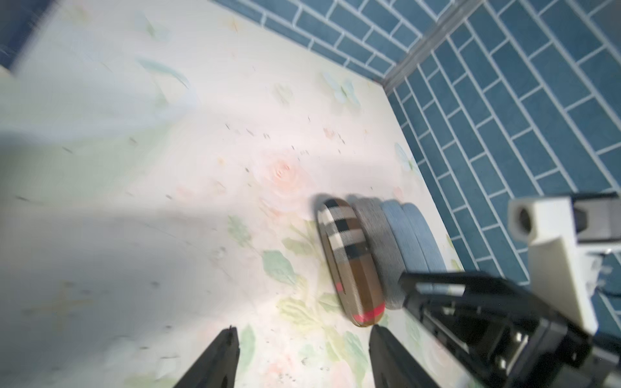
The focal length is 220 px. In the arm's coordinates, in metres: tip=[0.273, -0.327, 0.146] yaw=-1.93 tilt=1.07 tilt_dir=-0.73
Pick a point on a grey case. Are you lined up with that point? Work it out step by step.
Grey case: at (376, 242)
Going straight down, the gripper lands at: (217, 331)
Error right in the picture ≈ 0.191 m
Error up in the picture ≈ 0.105 m
Picture right, in the arm's axes = (cos(yaw), sin(yaw)) = (cos(-1.93), sin(-1.93)) = (-0.352, -0.936)
Picture up, in the arm's axes = (-sin(yaw), cos(yaw)) = (0.936, -0.352)
Move = error right · picture right + error up · picture up = 0.191 · (-0.352, -0.936) + 0.105 · (0.936, -0.352) = (0.031, -0.216) m
Target = tip + move = (0.273, -0.327) + (0.031, -0.216) = (0.304, -0.543) m
Distance to move = √(0.031² + (-0.216)²) = 0.218 m
Lined up (within 0.02 m)? 0.218 ≥ 0.02, so no
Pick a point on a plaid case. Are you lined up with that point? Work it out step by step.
Plaid case: at (349, 258)
Going straight down, the gripper lands at: (217, 331)
Error right in the picture ≈ 0.134 m
Error up in the picture ≈ 0.074 m
Picture right, in the arm's axes = (cos(yaw), sin(yaw)) = (cos(-1.93), sin(-1.93)) = (-0.352, -0.936)
Picture up, in the arm's axes = (-sin(yaw), cos(yaw)) = (0.936, -0.352)
Move = error right · picture right + error up · picture up = 0.134 · (-0.352, -0.936) + 0.074 · (0.936, -0.352) = (0.022, -0.151) m
Target = tip + move = (0.273, -0.327) + (0.022, -0.151) = (0.295, -0.478) m
Distance to move = √(0.022² + (-0.151)²) = 0.153 m
Lined up (within 0.02 m)? 0.153 ≥ 0.02, so no
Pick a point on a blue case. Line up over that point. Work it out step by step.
Blue case: at (409, 235)
Going straight down, the gripper lands at: (217, 331)
Error right in the picture ≈ 0.275 m
Error up in the picture ≈ 0.132 m
Picture right, in the arm's axes = (cos(yaw), sin(yaw)) = (cos(-1.93), sin(-1.93)) = (-0.352, -0.936)
Picture up, in the arm's axes = (-sin(yaw), cos(yaw)) = (0.936, -0.352)
Move = error right · picture right + error up · picture up = 0.275 · (-0.352, -0.936) + 0.132 · (0.936, -0.352) = (0.027, -0.304) m
Target = tip + move = (0.273, -0.327) + (0.027, -0.304) = (0.300, -0.631) m
Distance to move = √(0.027² + (-0.304)²) = 0.305 m
Lined up before the move (within 0.02 m)? 0.305 ≥ 0.02, so no
